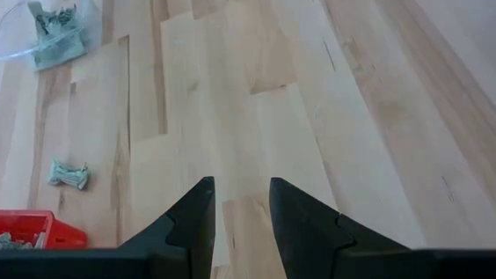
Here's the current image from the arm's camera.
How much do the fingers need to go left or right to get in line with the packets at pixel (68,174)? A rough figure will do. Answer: 16 cm left
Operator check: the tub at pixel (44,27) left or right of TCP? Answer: left
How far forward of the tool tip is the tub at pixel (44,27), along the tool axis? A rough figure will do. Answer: approx. 31 cm
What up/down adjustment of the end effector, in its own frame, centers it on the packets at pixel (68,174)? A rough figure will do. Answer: 8 cm down
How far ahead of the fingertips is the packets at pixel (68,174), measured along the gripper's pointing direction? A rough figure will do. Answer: approx. 16 cm
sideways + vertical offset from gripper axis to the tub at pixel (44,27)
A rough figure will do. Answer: 24 cm left, 7 cm up
